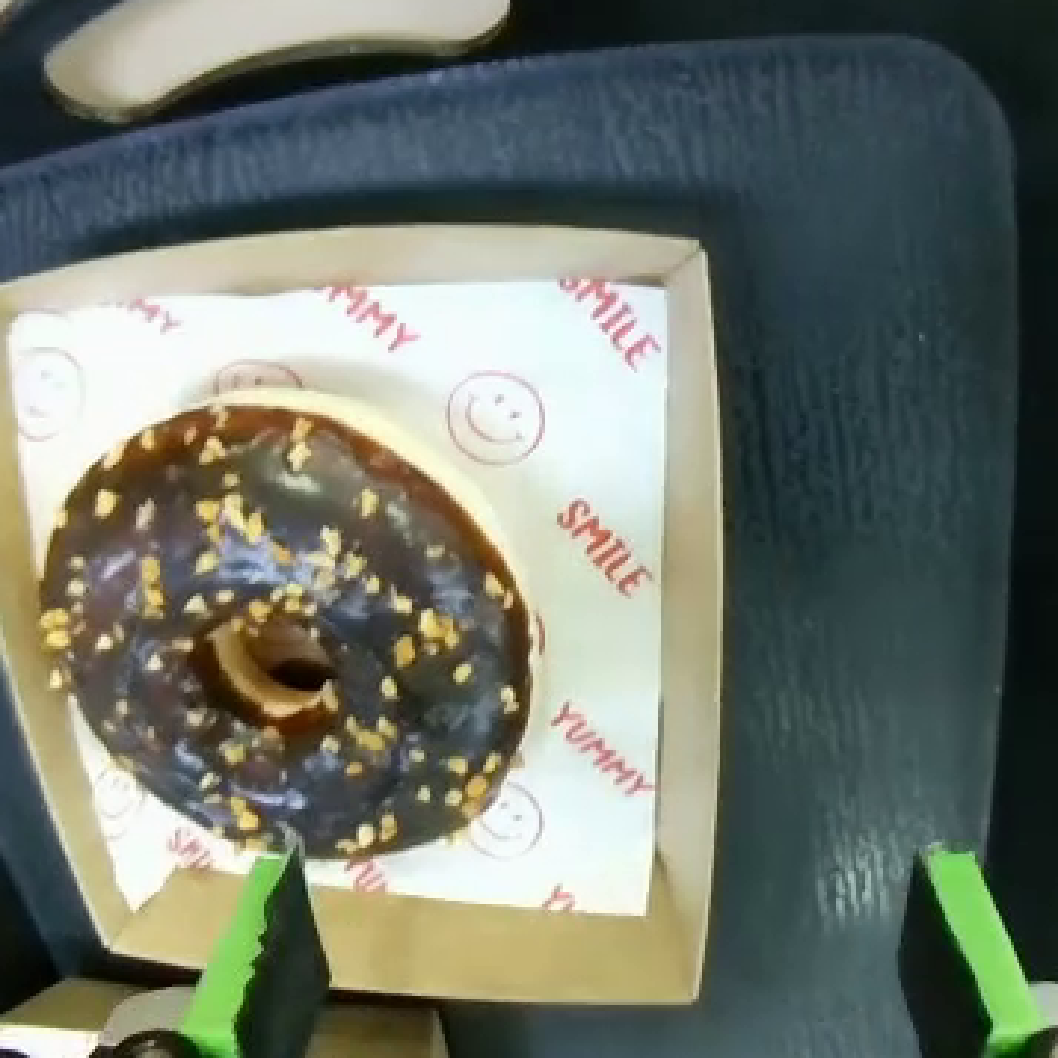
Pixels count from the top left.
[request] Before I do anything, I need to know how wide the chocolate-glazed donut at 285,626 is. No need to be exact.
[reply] roughly 0.09 m
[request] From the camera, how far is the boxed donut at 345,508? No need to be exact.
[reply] roughly 0.17 m
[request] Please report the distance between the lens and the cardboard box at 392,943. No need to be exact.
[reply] roughly 0.22 m
